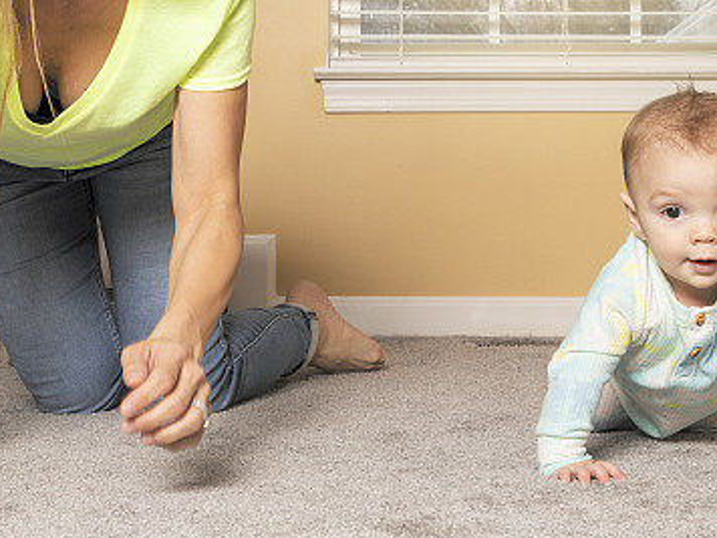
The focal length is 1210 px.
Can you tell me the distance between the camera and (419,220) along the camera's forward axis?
260 cm

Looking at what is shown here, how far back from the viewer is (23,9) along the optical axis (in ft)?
4.29

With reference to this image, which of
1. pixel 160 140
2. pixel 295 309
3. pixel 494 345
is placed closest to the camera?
pixel 160 140

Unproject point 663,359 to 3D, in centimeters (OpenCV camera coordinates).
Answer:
(34, 10, 137)

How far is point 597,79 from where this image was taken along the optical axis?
253cm

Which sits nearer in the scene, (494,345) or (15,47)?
(15,47)

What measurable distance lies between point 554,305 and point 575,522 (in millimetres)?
1455

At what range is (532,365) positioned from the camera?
6.96 feet

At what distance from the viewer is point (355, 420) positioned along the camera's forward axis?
1.65 metres

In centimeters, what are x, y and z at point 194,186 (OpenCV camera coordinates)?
(-19, -10, 139)

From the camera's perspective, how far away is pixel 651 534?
3.66ft

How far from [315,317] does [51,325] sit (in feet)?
1.56

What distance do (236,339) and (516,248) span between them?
3.30ft

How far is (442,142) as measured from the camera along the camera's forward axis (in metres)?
2.57

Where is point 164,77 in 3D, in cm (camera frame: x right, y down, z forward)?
(-22, -22, 138)

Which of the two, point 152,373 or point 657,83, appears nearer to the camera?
point 152,373

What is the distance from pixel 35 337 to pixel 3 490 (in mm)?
395

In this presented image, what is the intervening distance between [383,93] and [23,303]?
1129mm

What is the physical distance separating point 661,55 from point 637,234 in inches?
52.3

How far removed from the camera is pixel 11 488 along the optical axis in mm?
1294

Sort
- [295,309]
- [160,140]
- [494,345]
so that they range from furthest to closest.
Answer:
[494,345] → [295,309] → [160,140]

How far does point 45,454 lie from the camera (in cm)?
145
